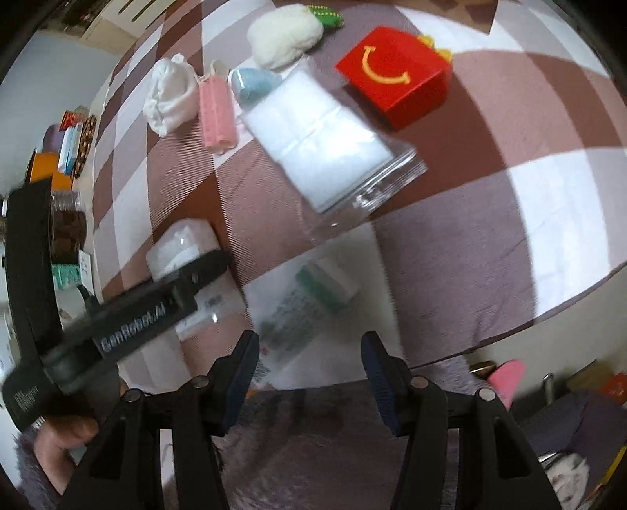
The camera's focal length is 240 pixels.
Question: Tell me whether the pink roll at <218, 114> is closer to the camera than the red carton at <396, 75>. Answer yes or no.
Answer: No

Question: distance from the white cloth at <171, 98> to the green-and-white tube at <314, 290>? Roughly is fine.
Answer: 0.20 metres

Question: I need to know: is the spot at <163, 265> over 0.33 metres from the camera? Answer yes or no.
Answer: No

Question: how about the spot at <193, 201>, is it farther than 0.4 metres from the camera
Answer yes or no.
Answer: No

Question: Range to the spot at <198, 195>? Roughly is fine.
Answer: 0.19 metres

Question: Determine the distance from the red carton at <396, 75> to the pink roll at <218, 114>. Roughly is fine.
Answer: 0.14 metres

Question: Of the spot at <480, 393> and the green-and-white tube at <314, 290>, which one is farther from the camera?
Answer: The green-and-white tube at <314, 290>

